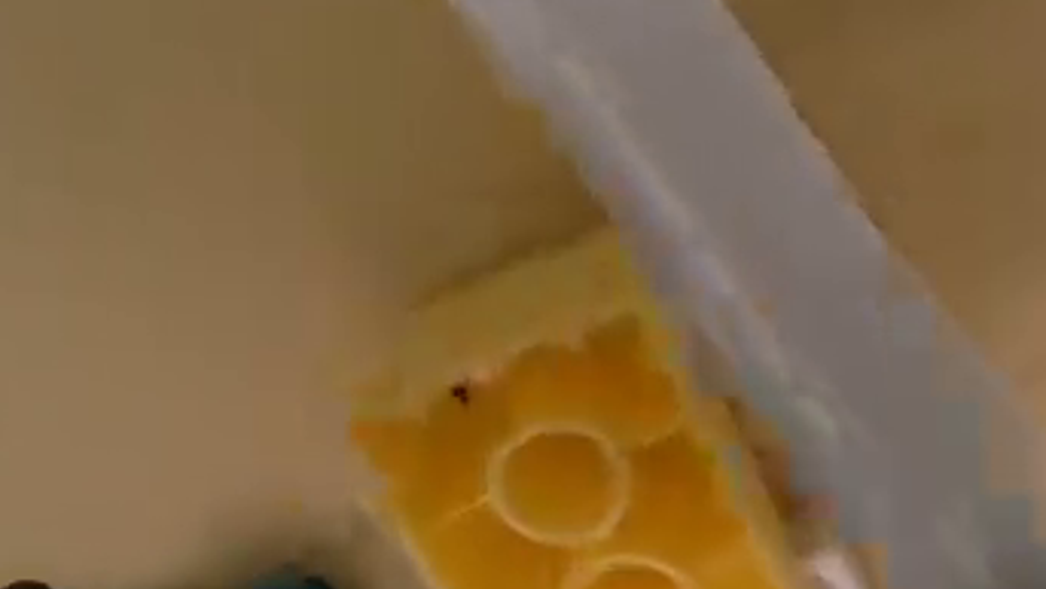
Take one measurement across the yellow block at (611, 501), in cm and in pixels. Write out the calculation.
Actual span: about 3.3 cm
Edges: (433, 585), (740, 441)
Apparent span = sqrt((740 - 433)^2 + (585 - 441)^2) = 339 px
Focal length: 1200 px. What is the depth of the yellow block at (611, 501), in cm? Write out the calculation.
Distance from the camera = focal length * actual span / apparent span = 1200 * 3.3 / 339 = 11.7 cm
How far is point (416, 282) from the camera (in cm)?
13.1
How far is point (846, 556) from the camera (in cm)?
13.2
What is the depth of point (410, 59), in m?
0.124
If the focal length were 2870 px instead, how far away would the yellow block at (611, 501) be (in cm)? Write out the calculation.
Distance from the camera = focal length * actual span / apparent span = 2870 * 3.3 / 339 = 27.9 cm
